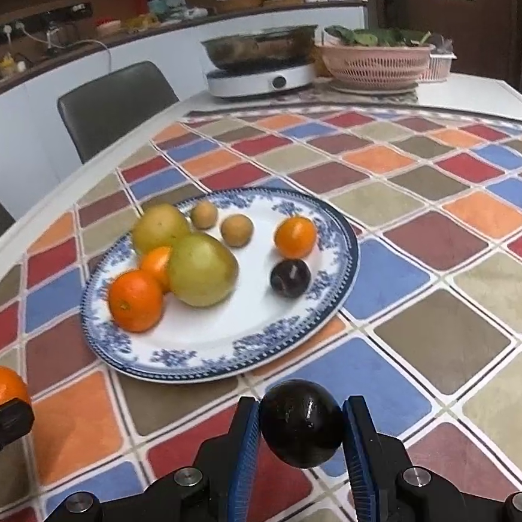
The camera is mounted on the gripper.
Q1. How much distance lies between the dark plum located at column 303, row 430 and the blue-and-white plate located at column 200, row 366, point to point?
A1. 114 mm.

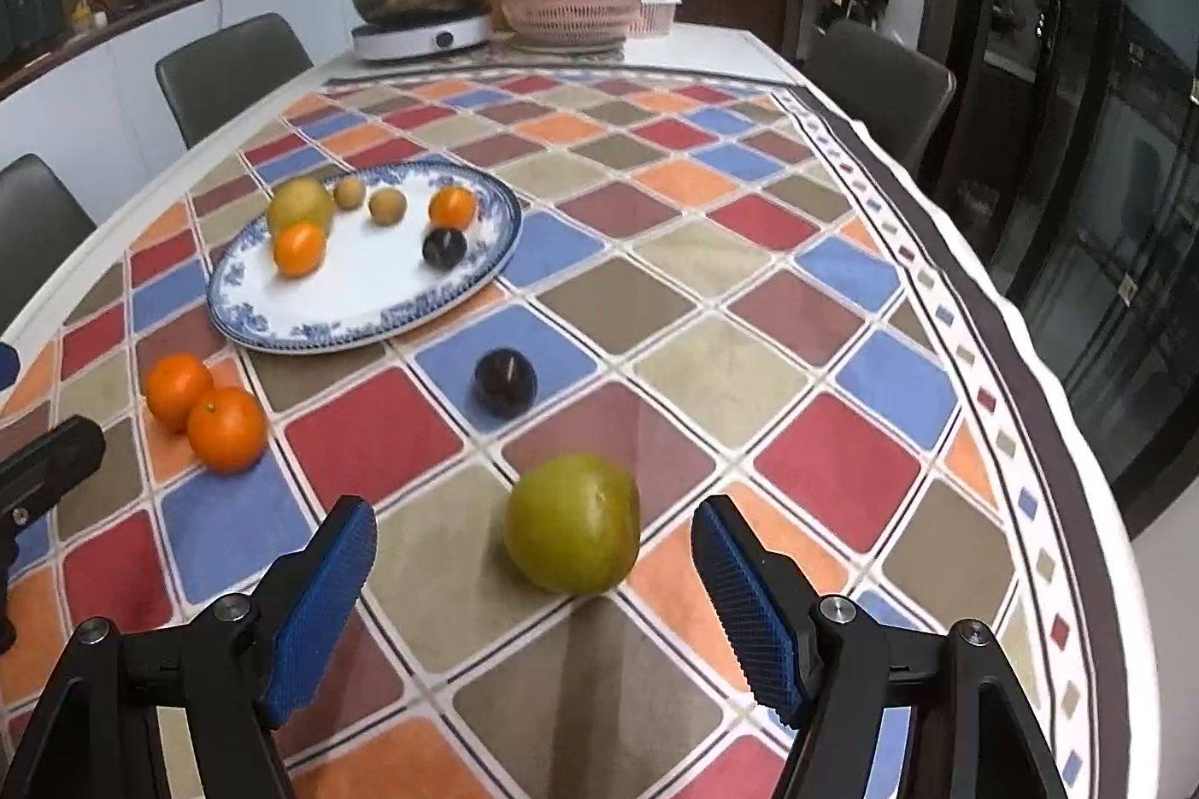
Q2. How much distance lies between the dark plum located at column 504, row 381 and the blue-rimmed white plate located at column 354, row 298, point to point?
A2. 129 mm.

